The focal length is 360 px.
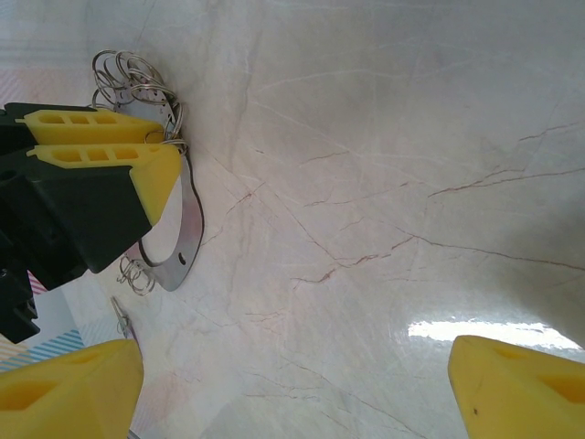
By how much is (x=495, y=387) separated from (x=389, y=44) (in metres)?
0.092

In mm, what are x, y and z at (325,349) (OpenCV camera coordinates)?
(17, 60, 166)

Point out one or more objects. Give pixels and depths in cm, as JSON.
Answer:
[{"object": "strip", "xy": [187, 229], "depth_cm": 22.4}]

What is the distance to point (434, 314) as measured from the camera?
0.120 meters

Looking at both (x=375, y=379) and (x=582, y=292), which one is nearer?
(x=582, y=292)

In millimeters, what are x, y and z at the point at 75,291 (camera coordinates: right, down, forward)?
(-331, 110, 554)

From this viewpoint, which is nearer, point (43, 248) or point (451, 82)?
point (451, 82)

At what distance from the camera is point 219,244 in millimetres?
205

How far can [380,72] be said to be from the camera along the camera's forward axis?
109 millimetres

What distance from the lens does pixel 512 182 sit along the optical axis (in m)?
0.092

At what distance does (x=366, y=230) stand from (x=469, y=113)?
51 millimetres

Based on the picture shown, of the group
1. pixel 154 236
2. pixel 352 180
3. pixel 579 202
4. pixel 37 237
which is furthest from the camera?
pixel 154 236

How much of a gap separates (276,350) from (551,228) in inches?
5.74

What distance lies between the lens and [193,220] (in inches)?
8.52

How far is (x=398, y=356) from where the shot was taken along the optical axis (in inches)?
5.37

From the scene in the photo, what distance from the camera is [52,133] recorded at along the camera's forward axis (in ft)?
0.538

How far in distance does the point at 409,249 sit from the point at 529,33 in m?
0.066

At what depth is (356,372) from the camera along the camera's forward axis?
15.5cm
